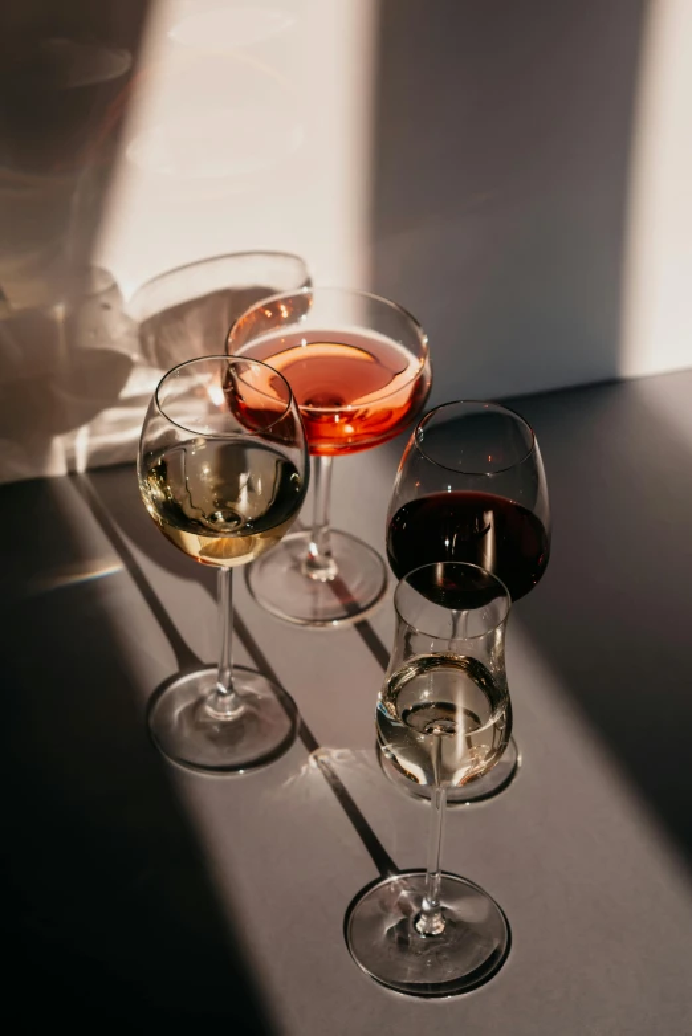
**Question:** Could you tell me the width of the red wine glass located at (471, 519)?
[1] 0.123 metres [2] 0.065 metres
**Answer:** [2] 0.065 metres

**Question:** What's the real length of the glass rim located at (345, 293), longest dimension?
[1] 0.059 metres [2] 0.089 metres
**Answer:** [2] 0.089 metres

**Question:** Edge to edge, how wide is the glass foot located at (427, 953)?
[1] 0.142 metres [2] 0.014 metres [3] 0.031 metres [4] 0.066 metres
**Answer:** [4] 0.066 metres

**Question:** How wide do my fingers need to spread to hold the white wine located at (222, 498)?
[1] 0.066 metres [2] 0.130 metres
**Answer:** [1] 0.066 metres

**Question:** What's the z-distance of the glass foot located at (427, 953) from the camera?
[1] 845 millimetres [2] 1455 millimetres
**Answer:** [1] 845 millimetres

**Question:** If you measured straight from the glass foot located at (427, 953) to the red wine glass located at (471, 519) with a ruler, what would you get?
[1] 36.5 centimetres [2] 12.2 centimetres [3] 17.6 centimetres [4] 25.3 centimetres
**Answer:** [3] 17.6 centimetres

